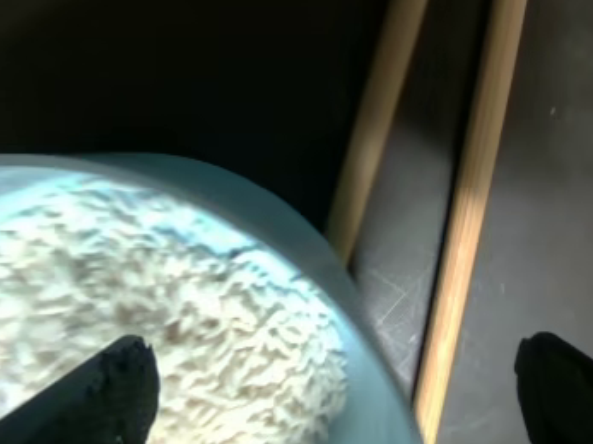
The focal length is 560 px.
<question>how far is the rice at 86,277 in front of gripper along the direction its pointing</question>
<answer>1.3 inches</answer>
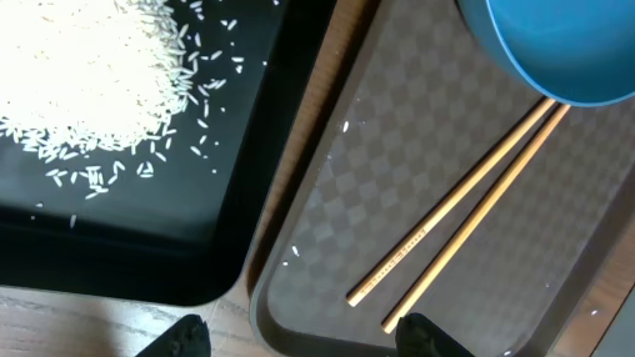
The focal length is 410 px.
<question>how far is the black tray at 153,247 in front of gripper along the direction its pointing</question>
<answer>4.8 inches</answer>
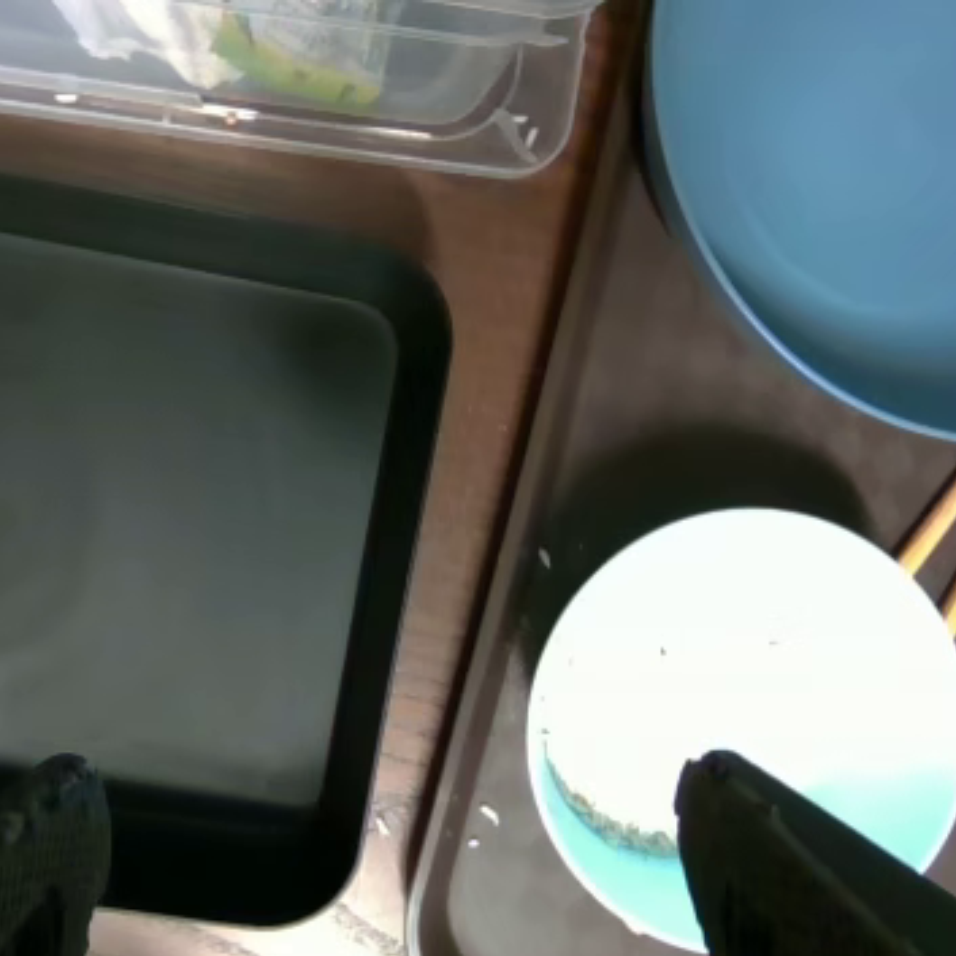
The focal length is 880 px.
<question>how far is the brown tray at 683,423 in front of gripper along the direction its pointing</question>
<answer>7.6 inches</answer>
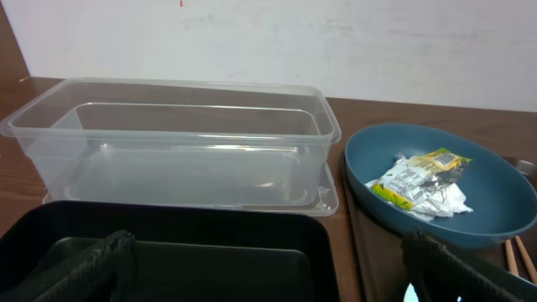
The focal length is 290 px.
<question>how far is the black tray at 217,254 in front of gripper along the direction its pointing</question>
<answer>5.3 inches</answer>
